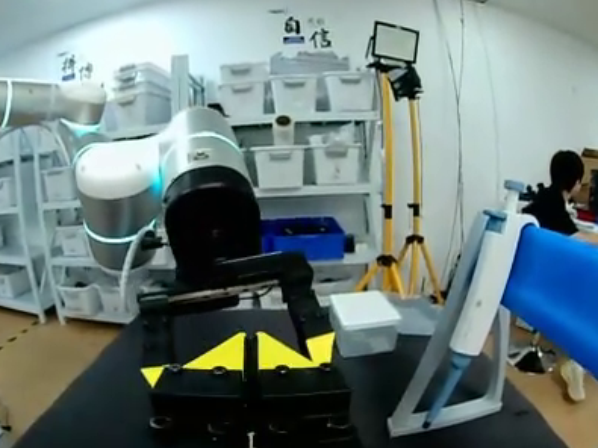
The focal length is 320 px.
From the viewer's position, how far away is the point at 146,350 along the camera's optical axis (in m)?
0.180

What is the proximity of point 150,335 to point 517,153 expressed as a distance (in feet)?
10.158

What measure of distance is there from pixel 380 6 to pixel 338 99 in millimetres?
1199

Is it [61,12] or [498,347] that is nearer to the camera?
[498,347]

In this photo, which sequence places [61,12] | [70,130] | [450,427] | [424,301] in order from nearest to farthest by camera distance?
[450,427] → [70,130] → [424,301] → [61,12]

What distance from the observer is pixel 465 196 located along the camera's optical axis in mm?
2397

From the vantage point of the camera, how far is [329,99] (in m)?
1.743

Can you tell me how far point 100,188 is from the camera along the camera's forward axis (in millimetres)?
290

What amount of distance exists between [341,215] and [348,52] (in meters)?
1.255

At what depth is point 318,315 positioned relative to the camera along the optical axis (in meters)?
0.212

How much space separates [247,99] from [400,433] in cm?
183.2

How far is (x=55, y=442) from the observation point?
0.794 feet

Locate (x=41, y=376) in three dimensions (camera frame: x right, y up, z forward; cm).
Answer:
(-146.3, -92.0, 125.5)

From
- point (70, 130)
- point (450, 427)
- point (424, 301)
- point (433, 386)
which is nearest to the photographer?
point (450, 427)

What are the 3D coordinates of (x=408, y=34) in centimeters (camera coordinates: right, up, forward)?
(62.8, 101.3, 144.5)

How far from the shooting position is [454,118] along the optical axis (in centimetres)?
228.0

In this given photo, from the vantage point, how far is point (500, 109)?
2289mm

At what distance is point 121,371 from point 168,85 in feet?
6.554

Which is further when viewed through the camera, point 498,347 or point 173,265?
point 173,265

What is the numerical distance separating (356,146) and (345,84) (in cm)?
37.0

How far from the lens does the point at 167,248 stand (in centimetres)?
179.5

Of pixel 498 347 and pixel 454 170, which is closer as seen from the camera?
pixel 498 347

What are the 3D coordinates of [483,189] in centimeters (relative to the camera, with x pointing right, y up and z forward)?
(159.2, 28.0, 239.7)
